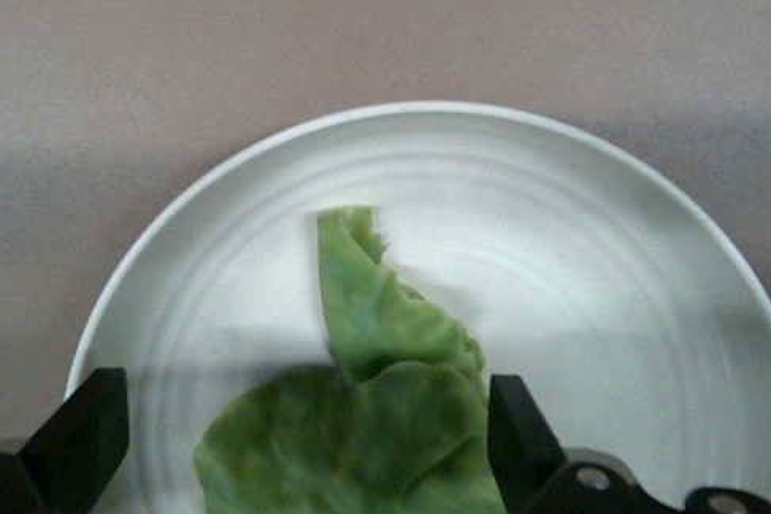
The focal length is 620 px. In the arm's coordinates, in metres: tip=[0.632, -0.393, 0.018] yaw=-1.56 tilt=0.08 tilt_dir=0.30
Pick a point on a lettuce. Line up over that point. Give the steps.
Lettuce: at (368, 424)
Spot straight below the gripper: (313, 383)
Error right in the picture ≈ 0.016 m
Error up in the picture ≈ -0.008 m
Picture right, in the arm's axes = (cos(yaw), sin(yaw)) = (cos(-1.56), sin(-1.56)) = (0.011, -1.000)
Picture up, in the arm's axes = (-sin(yaw), cos(yaw)) = (1.000, 0.011)
Move = error right · picture right + error up · picture up = 0.016 · (0.011, -1.000) + (-0.008) · (1.000, 0.011) = (-0.008, -0.016) m
Target = tip + move = (0.632, -0.393) + (-0.008, -0.016) = (0.624, -0.409) m
Distance to move = √((-0.008)² + (-0.016)²) = 0.018 m
Lined up to begin with (within 0.02 m)? 0.018 < 0.02, so yes
